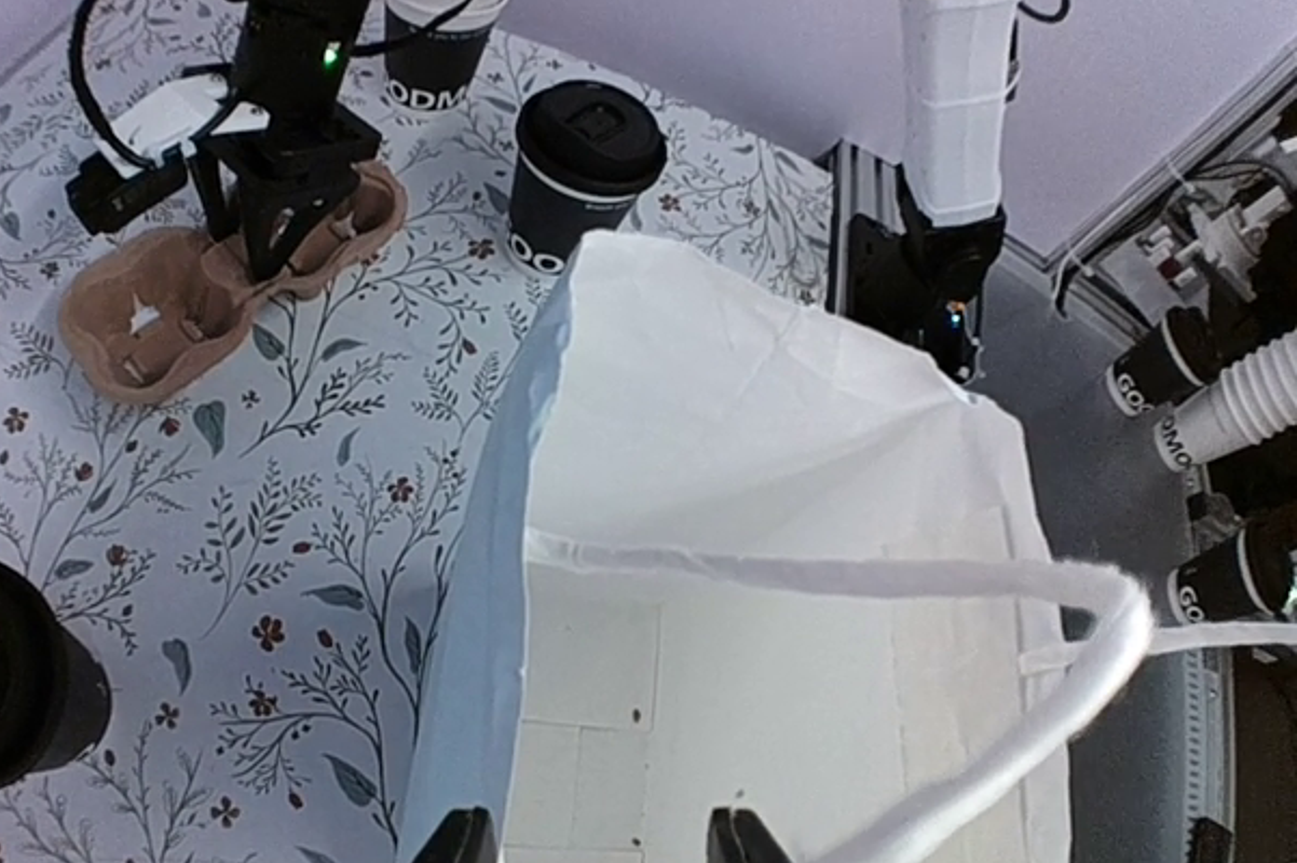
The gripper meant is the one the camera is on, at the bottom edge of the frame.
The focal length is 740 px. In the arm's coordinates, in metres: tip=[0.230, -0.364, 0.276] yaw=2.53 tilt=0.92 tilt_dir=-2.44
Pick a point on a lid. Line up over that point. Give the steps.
Lid: pixel (590, 134)
Where the gripper would land: (428, 800)
Offset right in the picture ~ 0.043 m
Offset up in the picture ~ 0.332 m
Picture right, in the arm's axes = (cos(yaw), sin(yaw)) = (cos(2.53), sin(2.53)) = (-0.819, 0.574)
Picture up, in the arm's axes = (-sin(yaw), cos(yaw)) = (-0.574, -0.819)
Move = offset right * picture right + offset up * picture up = 0.043 * (-0.819, 0.574) + 0.332 * (-0.574, -0.819) = (-0.226, -0.247) m
Goal = tip + move = (0.230, -0.364) + (-0.226, -0.247) = (0.004, -0.611) m
Distance to move = sqrt((-0.226)**2 + (-0.247)**2) = 0.335 m
Already lined up (within 0.02 m)? 0.335 >= 0.02, so no
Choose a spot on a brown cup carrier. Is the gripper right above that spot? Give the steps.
Brown cup carrier: pixel (162, 307)
Where the gripper would land: (428, 800)
Offset right in the picture ~ -0.188 m
Offset up in the picture ~ 0.256 m
Picture right, in the arm's axes = (cos(yaw), sin(yaw)) = (cos(2.53), sin(2.53)) = (-0.819, 0.574)
Picture up, in the arm's axes = (-sin(yaw), cos(yaw)) = (-0.574, -0.819)
Move = offset right * picture right + offset up * picture up = -0.188 * (-0.819, 0.574) + 0.256 * (-0.574, -0.819) = (0.007, -0.318) m
Goal = tip + move = (0.230, -0.364) + (0.007, -0.318) = (0.237, -0.682) m
Distance to move = sqrt(0.007**2 + (-0.318)**2) = 0.318 m
Lined up (within 0.02 m)? 0.318 >= 0.02, so no
